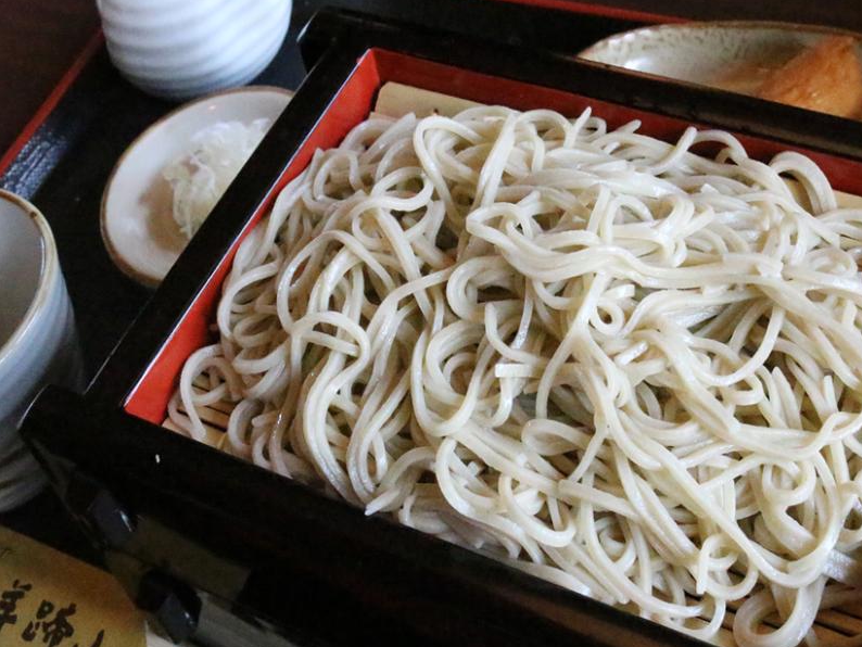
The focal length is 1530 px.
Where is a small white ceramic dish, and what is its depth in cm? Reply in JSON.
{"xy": [148, 186], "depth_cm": 62.5}
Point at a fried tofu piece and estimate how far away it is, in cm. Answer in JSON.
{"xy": [821, 79], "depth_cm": 58.7}
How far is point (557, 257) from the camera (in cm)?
48.1
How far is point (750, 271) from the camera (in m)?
0.482
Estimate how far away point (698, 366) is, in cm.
47.3
